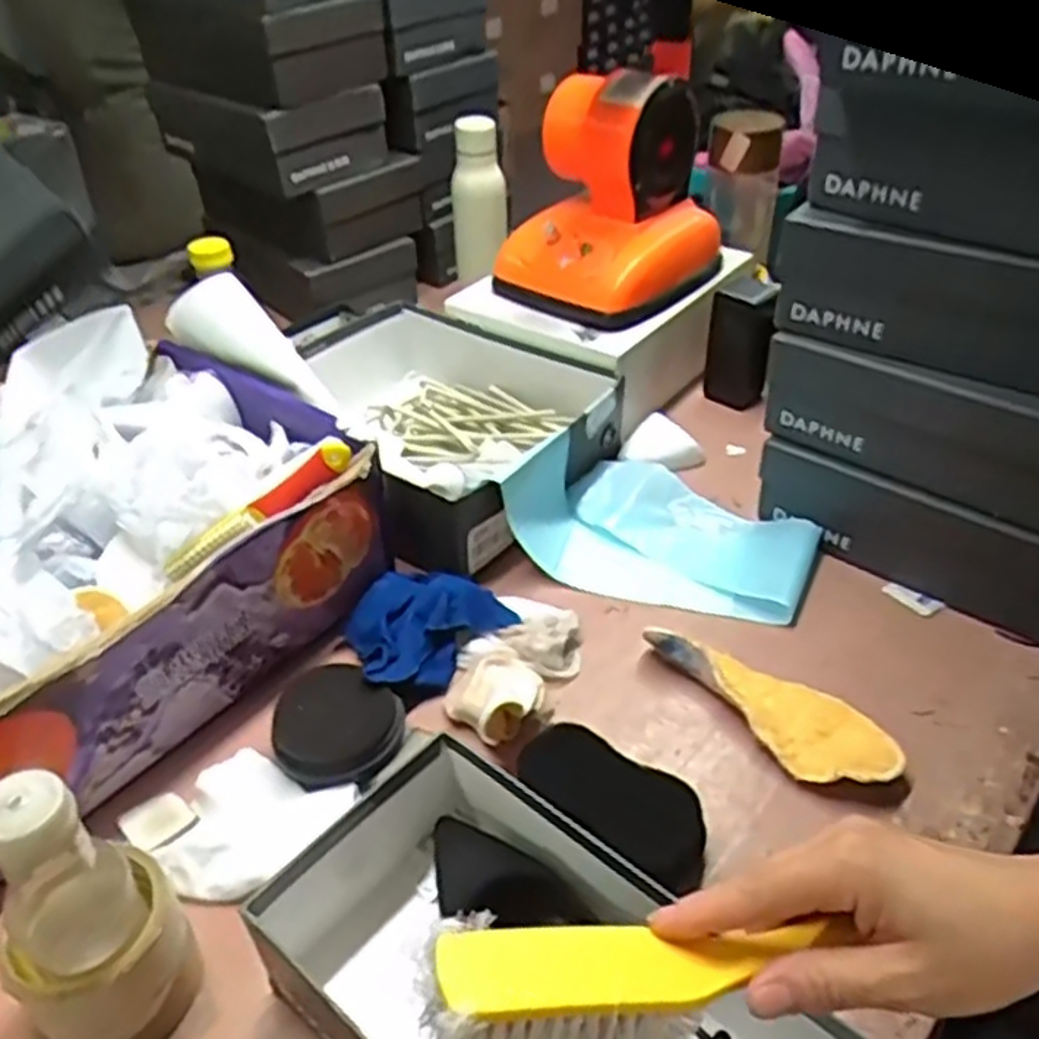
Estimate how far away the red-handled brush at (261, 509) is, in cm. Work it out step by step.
Edge pixels: (168, 581), (348, 444)
Real size parallel to the image plane: about 16.7 cm
Size in pixels = sqrt((348 - 168)^2 + (581 - 444)^2) = 226 px
Focal length: about 910 px
Distance = focal length * real size / size in pixels = 910 * 16.7 / 226 = 67.2 cm
